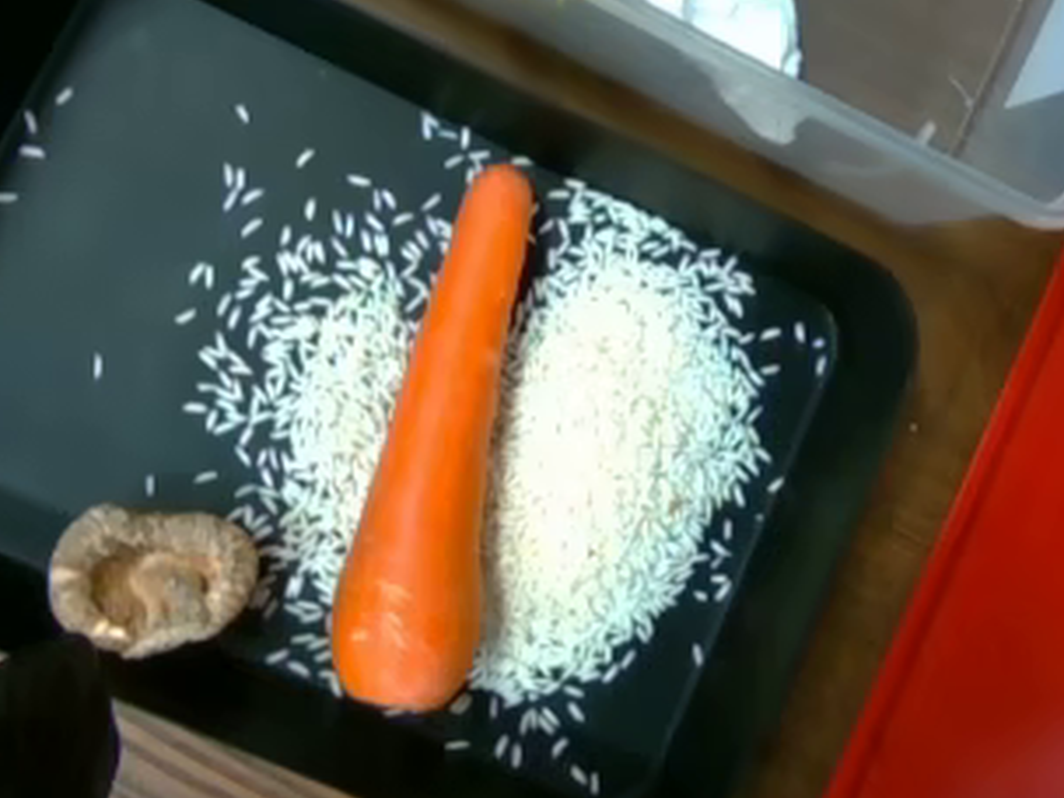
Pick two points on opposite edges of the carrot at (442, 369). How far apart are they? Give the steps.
Physical span ≈ 14.0 cm
Edges: (395, 704), (469, 188)
Span in the image = √((469 - 395)² + (704 - 188)²) = 521 px
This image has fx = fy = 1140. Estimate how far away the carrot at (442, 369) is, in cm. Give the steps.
Distance from the camera = focal length × physical span / span in the image = 1140 × 14.0 / 521 = 30.6 cm
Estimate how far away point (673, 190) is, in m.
0.341
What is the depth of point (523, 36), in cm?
34.5
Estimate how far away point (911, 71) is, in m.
0.369
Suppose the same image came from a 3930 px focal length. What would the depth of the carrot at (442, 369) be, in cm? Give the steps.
Distance from the camera = focal length × physical span / span in the image = 3930 × 14.0 / 521 = 105.6 cm
